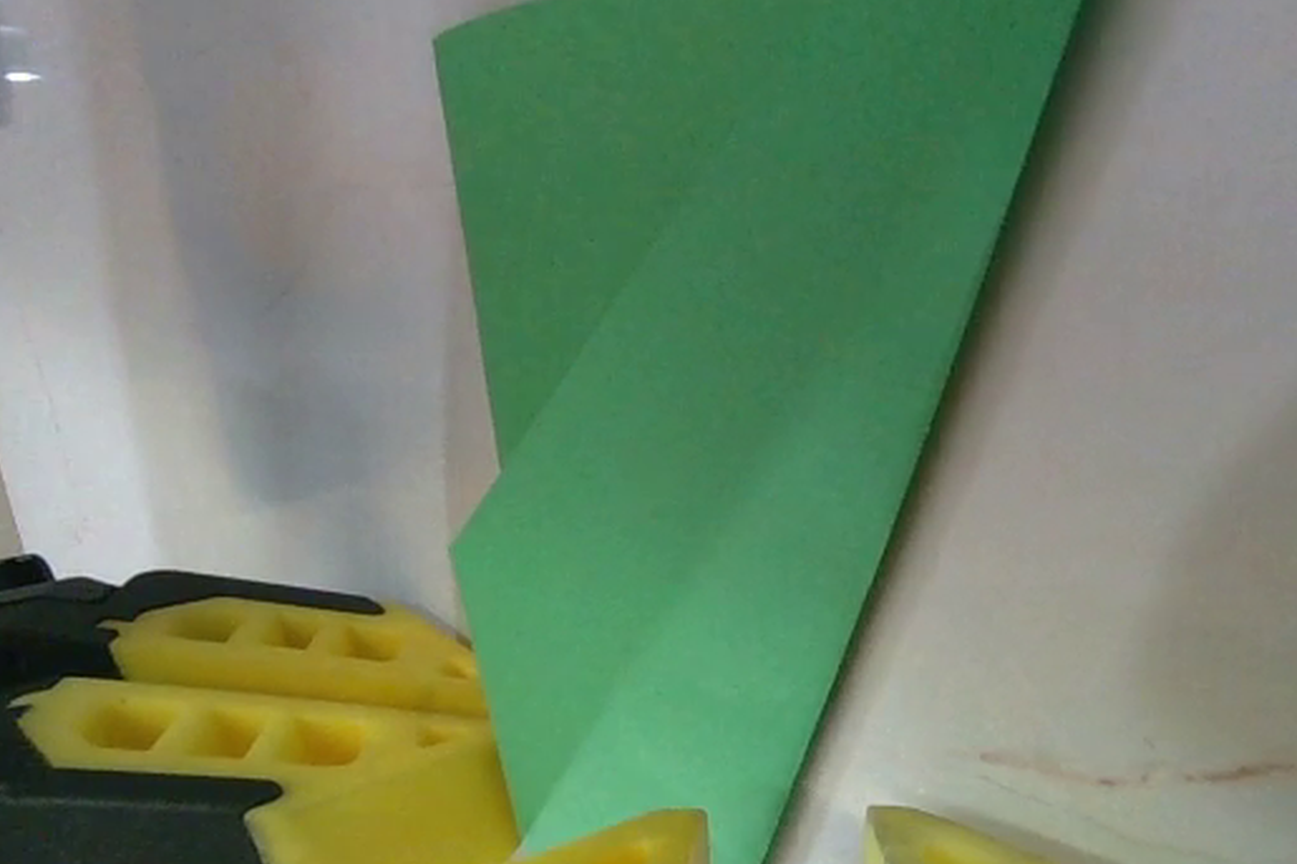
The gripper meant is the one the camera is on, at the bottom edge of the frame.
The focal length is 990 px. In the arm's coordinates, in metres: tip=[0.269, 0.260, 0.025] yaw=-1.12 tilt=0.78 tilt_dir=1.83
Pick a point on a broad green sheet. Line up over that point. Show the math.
Broad green sheet: pixel (741, 157)
Spot straight below the gripper: (881, 794)
Error right in the image ≈ -0.016 m
Error up in the image ≈ 0.063 m
Image right, in the arm's axes = (cos(yaw), sin(yaw)) = (cos(-1.12), sin(-1.12)) = (0.436, -0.900)
Image up, in the arm's axes = (-sin(yaw), cos(yaw)) = (0.900, 0.436)
Move = error right * image right + error up * image up = -0.016 * (0.436, -0.900) + 0.063 * (0.900, 0.436) = (0.050, 0.042) m
New position = tip + move = (0.269, 0.260) + (0.050, 0.042) = (0.319, 0.302) m
Length of the move = sqrt(0.050^2 + 0.042^2) = 0.065 m
Lined up before moving (within 0.02 m)? 0.065 >= 0.02, so no
